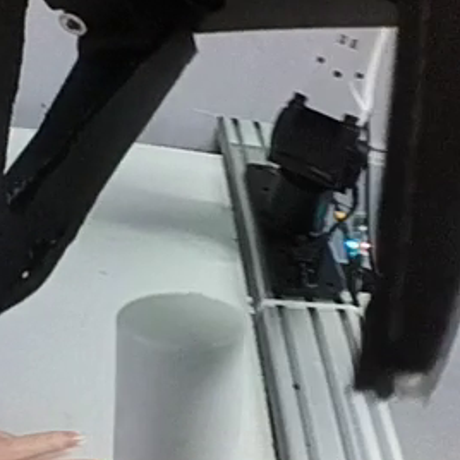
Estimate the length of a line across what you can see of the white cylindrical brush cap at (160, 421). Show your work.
Real size ≈ 1.5 cm
Edges: (116, 420), (239, 424)
Size in pixels = √((239 - 116)² + (424 - 420)²) = 123 px
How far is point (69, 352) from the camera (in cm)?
43.3
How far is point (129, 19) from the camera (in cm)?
10.0
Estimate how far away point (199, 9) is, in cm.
11.5
